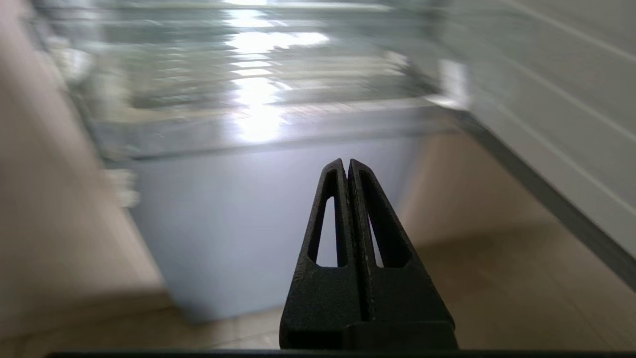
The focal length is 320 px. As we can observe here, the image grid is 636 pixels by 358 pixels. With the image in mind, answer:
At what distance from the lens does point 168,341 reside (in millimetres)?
957

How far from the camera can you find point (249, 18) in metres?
0.514

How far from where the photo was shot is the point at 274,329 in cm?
99.2

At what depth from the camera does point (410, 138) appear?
0.662 meters

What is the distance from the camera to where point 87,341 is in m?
0.948

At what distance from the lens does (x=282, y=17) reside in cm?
52.7

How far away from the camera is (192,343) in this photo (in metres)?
0.952

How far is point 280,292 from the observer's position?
0.980 metres
